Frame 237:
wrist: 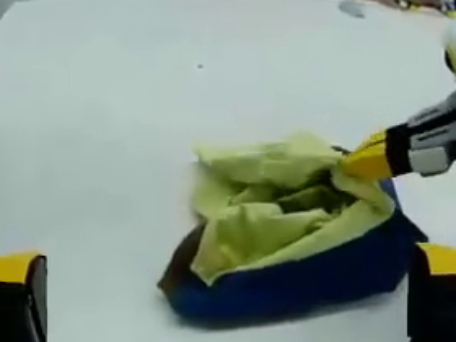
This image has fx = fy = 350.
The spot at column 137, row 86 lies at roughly 54.4 centimeters from the camera.
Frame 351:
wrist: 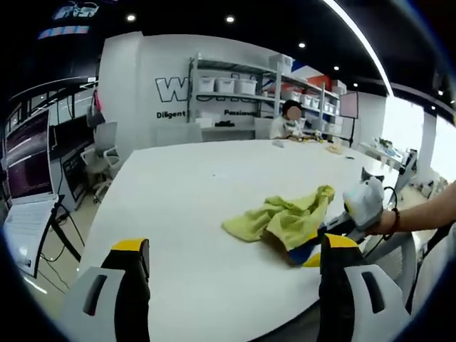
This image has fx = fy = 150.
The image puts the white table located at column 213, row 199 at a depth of 49.5 centimeters.
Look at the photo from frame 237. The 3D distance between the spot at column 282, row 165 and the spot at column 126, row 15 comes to 69.9 centimeters.
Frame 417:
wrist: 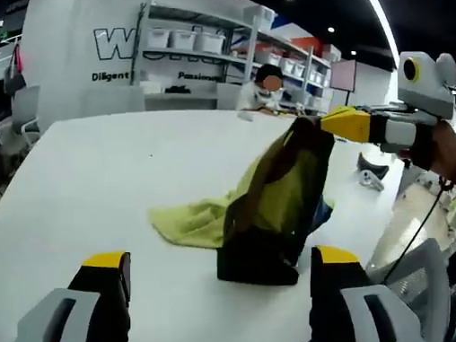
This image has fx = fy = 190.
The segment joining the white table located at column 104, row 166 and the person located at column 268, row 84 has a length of 157.6 centimeters.
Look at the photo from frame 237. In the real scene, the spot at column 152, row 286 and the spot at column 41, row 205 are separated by 15.3 centimeters, point to point.
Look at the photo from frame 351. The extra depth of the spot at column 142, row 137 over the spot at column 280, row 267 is 207.0 centimeters.
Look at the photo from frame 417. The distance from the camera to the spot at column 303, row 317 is 20.1 centimeters.
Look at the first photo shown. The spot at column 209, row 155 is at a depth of 40.0 centimeters.
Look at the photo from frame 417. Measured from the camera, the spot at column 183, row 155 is 58.3 centimeters away.
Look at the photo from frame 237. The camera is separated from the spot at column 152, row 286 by 29.6 centimeters.
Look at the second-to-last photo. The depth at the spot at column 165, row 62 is 200.7 centimeters.
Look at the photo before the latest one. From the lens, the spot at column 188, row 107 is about 254.4 centimeters away.
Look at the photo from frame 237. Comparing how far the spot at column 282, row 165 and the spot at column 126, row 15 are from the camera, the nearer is the spot at column 282, row 165.
